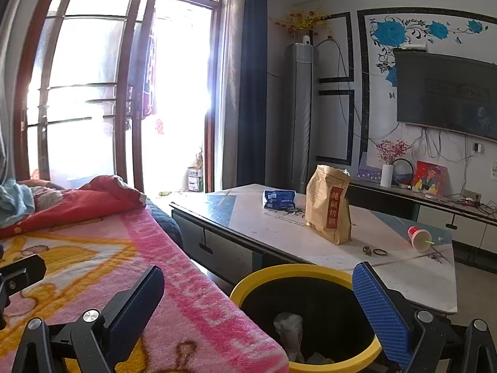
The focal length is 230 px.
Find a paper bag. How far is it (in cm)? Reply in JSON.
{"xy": [327, 207], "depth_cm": 76.4}
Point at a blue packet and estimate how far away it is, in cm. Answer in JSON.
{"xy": [273, 199], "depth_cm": 113.8}
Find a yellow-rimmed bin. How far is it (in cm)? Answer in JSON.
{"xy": [338, 331], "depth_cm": 42.8}
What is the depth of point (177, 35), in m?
2.055
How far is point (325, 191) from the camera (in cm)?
77.4
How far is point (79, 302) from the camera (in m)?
0.232
